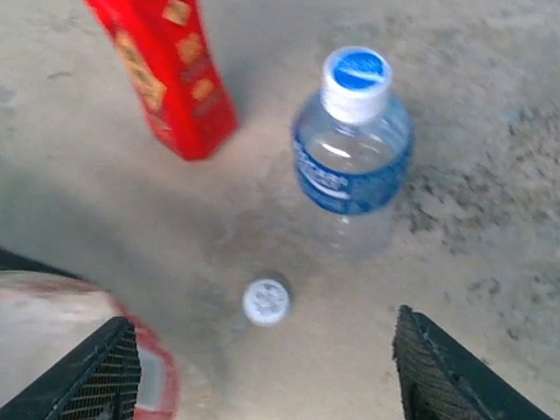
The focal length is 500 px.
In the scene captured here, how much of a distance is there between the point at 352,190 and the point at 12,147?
325 mm

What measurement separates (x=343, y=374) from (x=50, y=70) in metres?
0.384

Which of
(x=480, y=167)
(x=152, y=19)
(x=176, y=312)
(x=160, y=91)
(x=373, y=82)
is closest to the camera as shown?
(x=373, y=82)

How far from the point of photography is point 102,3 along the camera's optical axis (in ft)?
0.871

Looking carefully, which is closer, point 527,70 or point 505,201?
point 505,201

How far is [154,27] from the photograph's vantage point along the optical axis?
27.5 centimetres

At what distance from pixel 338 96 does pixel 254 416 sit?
205mm

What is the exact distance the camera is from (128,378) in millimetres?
91

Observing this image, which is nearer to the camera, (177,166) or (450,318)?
(450,318)

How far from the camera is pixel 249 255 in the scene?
0.364 meters

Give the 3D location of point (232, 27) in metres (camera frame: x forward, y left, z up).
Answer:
(0.468, 0.045, 0.176)

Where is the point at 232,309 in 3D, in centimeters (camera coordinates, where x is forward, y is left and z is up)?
(34.8, 3.3, -6.8)

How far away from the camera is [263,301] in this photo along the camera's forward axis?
346 millimetres

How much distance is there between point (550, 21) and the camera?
0.431 meters

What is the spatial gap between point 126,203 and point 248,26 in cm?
20.7

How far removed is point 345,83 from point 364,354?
18.2 centimetres

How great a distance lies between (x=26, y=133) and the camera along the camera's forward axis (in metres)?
0.436

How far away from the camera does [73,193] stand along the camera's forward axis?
40.3 centimetres

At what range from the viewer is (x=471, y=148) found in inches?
15.11

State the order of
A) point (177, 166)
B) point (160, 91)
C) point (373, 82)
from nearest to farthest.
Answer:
point (373, 82)
point (160, 91)
point (177, 166)

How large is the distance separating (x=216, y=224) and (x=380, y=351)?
146 mm

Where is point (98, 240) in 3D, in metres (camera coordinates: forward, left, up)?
(0.381, 0.139, -0.023)
